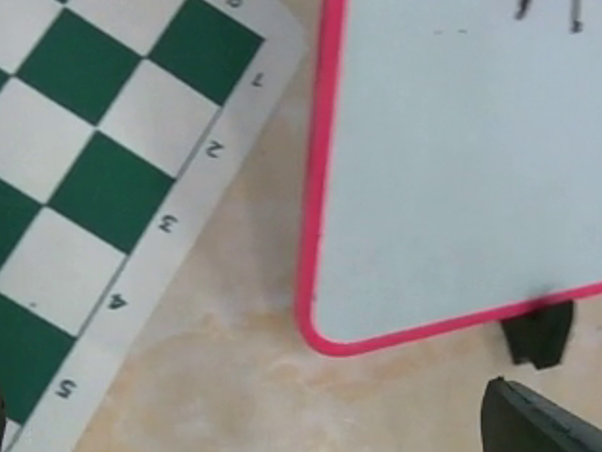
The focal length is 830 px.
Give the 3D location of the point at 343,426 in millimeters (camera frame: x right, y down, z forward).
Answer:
(16, 80, 328)

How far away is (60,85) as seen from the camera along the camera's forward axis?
32.0 centimetres

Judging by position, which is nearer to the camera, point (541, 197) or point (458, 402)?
point (541, 197)

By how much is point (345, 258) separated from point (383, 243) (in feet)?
0.049

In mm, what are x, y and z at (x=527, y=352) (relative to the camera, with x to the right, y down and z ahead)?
(93, 53, 349)

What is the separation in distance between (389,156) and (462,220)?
0.152ft

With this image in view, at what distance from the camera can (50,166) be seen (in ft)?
1.020

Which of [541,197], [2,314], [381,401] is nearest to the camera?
[2,314]

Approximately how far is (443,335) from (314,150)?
0.130 meters

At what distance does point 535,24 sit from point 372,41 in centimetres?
5.7

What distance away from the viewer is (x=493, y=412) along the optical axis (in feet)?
0.467

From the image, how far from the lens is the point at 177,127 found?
1.094ft

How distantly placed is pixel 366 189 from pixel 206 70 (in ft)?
0.345

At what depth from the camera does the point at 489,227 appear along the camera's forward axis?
1.020 ft

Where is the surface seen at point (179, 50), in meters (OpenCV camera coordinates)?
(-0.050, -0.071, 0.342)

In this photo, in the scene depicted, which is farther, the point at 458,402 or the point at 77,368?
the point at 458,402

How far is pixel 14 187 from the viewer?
30.4 cm

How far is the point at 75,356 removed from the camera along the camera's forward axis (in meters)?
0.296

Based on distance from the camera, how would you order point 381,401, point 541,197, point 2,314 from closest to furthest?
point 2,314
point 541,197
point 381,401

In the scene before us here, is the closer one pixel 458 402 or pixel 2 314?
pixel 2 314

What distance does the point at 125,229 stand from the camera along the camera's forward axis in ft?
1.033

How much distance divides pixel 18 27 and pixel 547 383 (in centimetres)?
26.4

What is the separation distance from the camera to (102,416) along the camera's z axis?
0.968 feet
